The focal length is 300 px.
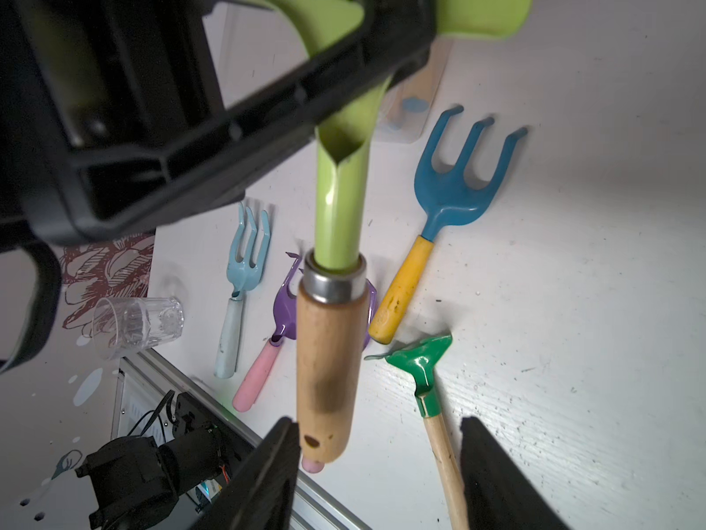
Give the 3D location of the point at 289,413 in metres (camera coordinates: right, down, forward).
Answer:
(-0.076, 0.169, 0.369)

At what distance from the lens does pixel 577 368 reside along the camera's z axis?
0.698 feet

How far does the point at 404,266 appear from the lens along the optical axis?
0.882 feet

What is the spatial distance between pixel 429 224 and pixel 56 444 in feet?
2.436

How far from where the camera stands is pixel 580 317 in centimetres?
21.2

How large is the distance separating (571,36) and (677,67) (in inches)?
2.86

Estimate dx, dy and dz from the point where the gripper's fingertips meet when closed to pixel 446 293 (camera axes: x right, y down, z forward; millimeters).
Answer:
(79, -25, 172)

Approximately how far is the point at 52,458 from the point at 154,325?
34.6 centimetres

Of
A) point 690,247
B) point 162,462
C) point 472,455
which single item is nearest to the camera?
point 472,455

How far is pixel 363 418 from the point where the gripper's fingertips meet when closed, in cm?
23.9

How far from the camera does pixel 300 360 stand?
10.6 centimetres

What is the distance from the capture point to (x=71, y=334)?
54.2 cm

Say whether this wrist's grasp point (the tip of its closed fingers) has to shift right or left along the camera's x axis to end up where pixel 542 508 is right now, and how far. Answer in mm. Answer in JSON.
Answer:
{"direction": "right", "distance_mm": 32}

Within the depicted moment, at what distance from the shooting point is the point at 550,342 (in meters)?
0.222

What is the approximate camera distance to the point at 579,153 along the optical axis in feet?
0.702

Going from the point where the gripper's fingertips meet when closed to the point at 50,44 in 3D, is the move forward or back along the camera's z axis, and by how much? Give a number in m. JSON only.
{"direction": "back", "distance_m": 0.041}

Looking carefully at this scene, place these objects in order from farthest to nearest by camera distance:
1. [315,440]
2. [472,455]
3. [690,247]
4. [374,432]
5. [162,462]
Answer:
1. [162,462]
2. [374,432]
3. [690,247]
4. [315,440]
5. [472,455]

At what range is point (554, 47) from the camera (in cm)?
22.4

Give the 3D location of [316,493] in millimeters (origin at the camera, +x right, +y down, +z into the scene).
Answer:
(-40, 243, 344)

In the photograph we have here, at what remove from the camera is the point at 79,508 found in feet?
0.966

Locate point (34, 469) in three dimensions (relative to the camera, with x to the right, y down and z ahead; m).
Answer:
(-0.543, 0.327, 0.550)

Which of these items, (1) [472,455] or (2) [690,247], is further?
(2) [690,247]

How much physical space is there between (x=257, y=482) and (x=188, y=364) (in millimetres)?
488

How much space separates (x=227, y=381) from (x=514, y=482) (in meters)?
0.437

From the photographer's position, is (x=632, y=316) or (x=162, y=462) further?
(x=162, y=462)

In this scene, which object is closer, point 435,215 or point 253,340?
point 435,215

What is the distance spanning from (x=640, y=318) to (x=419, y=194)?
0.602 feet
